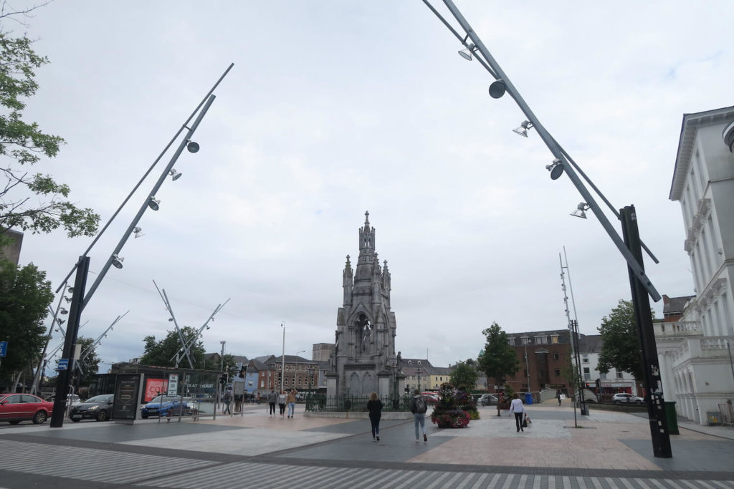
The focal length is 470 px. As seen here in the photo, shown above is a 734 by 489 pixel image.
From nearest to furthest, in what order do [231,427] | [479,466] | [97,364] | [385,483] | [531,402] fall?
[385,483] < [479,466] < [231,427] < [531,402] < [97,364]

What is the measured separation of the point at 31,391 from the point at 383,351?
32.1 meters

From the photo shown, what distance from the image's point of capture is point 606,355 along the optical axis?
170 ft

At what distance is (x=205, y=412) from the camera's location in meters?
29.8

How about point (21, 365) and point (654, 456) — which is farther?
point (21, 365)

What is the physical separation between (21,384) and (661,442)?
80081 millimetres

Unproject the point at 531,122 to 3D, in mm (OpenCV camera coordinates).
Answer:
(4458, -3322, 12805)

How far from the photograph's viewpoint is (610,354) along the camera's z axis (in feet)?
167

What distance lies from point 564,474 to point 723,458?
4.99 meters

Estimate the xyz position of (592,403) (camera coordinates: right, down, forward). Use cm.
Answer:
(2412, 1703, 5056)

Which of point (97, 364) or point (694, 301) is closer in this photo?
point (694, 301)

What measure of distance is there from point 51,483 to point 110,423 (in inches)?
680

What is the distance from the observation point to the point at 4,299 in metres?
33.1

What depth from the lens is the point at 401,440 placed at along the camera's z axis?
1731 centimetres

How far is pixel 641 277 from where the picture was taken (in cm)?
1267

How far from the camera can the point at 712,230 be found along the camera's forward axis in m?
29.7

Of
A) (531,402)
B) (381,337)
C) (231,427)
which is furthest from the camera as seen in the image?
(531,402)

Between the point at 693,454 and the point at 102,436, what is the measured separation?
62.2 ft

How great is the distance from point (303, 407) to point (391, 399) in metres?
22.6

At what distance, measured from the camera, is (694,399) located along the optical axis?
2522 centimetres

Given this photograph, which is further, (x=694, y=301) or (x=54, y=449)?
(x=694, y=301)

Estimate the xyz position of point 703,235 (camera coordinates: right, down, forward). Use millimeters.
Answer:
(23036, -589, 32344)

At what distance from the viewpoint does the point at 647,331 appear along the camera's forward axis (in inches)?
516
